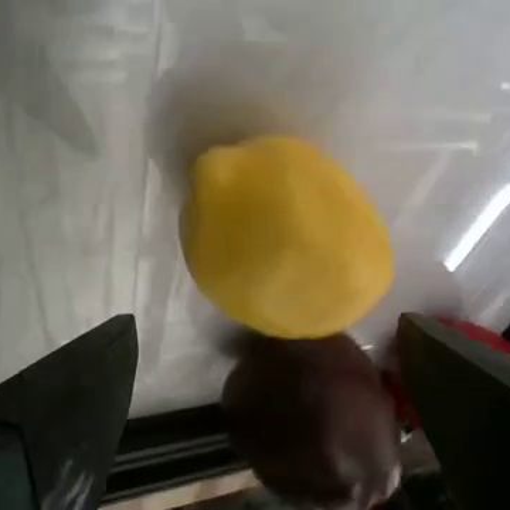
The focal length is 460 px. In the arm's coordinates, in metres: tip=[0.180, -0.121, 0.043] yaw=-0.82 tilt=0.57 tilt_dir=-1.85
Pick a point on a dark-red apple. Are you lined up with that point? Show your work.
Dark-red apple: pixel (312, 412)
Going straight down, the gripper lands at: (261, 315)
Offset right in the image ~ 0.026 m
Offset up in the image ~ -0.076 m
Image right, in the arm's axes = (cos(yaw), sin(yaw)) = (cos(-0.82), sin(-0.82)) = (0.682, -0.731)
Image up, in the arm's axes = (-sin(yaw), cos(yaw)) = (0.731, 0.682)
Move = offset right * image right + offset up * image up = 0.026 * (0.682, -0.731) + (-0.076) * (0.731, 0.682) = (-0.038, -0.071) m
Target = tip + move = (0.180, -0.121) + (-0.038, -0.071) = (0.142, -0.192) m
Length of the move = sqrt((-0.038)**2 + (-0.071)**2) = 0.081 m
Lined up (within 0.02 m)? 0.081 >= 0.02, so no
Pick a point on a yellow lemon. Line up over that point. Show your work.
Yellow lemon: pixel (288, 234)
Going straight down, the gripper lands at: (261, 315)
Offset right in the image ~ 0.009 m
Offset up in the image ~ 0.019 m
Image right, in the arm's axes = (cos(yaw), sin(yaw)) = (cos(-0.82), sin(-0.82)) = (0.682, -0.731)
Image up, in the arm's axes = (-sin(yaw), cos(yaw)) = (0.731, 0.682)
Move = offset right * image right + offset up * image up = 0.009 * (0.682, -0.731) + 0.019 * (0.731, 0.682) = (0.020, 0.006) m
Target = tip + move = (0.180, -0.121) + (0.020, 0.006) = (0.200, -0.115) m
Length of the move = sqrt(0.020**2 + 0.006**2) = 0.021 m
Lined up before moving (within 0.02 m)? 0.021 >= 0.02, so no
